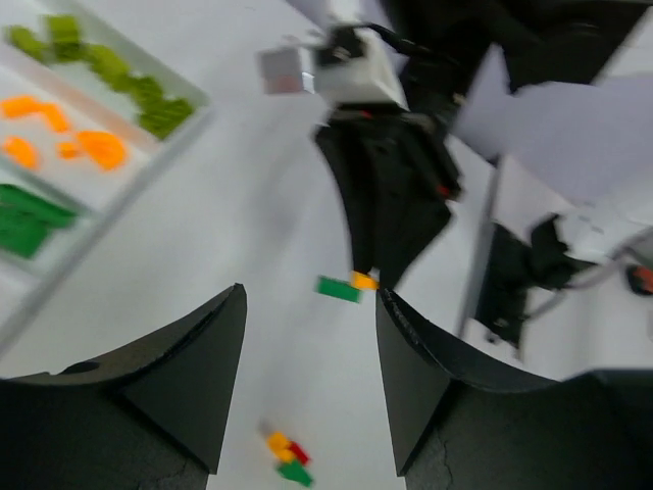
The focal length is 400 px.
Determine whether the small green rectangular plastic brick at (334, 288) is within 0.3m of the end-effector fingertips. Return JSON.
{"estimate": true}
